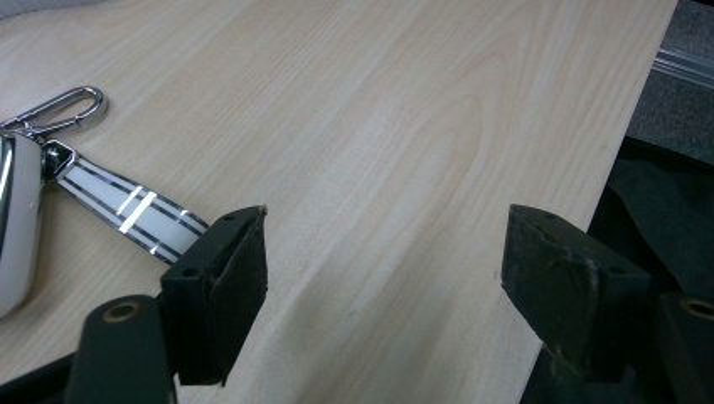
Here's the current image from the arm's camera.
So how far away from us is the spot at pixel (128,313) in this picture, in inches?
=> 2.5 inches
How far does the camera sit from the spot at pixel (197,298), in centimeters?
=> 6.4 centimeters
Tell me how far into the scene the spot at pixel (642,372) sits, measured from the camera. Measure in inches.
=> 2.5 inches
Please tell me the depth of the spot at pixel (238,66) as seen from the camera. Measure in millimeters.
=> 176 millimeters
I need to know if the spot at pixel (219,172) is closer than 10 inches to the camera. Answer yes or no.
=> Yes
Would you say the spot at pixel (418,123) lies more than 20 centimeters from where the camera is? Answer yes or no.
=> No
